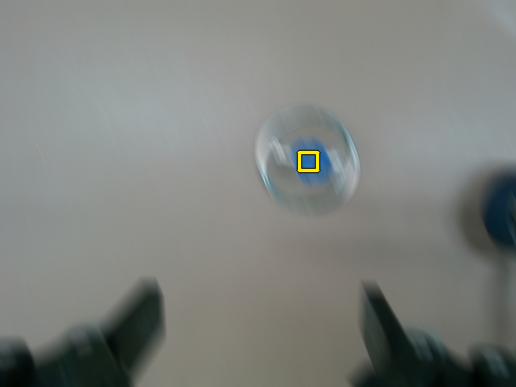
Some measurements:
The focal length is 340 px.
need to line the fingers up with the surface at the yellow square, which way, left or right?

For alignment with the surface at the yellow square, the direction of travel is right.

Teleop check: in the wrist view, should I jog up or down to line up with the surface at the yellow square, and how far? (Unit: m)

Viewed through the wrist-mounted camera, the surface at the yellow square is displaced vertically from the gripper's boresight by 0.057 m up.

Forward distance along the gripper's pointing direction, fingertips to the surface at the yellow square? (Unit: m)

Counting only the direction the gripper points, the surface at the yellow square is ahead of the jaw tips by 0.400 m.

